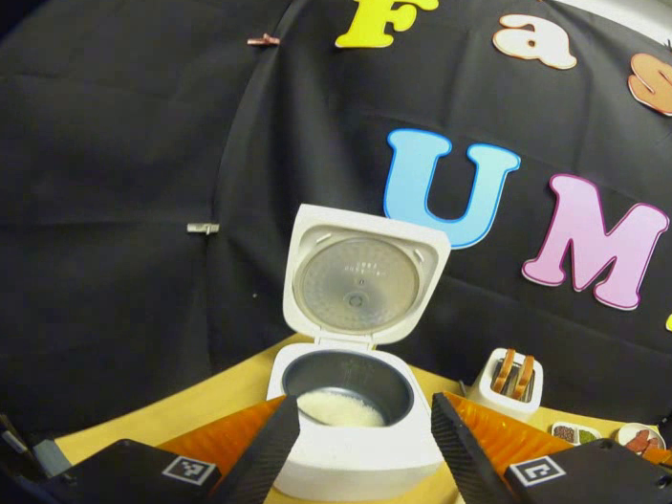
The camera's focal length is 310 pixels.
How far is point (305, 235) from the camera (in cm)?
43.5
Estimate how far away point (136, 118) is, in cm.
53.1
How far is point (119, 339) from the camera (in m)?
0.664
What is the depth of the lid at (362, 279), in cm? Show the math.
Actual size: about 24.0 cm
Edge pixels: (287, 265), (431, 293)
Size in pixels = sqrt((431 - 287)^2 + (293 - 265)^2) = 147 px
Distance = focal length * actual size / size in pixels = 310 * 24.0 / 147 = 50.6 cm
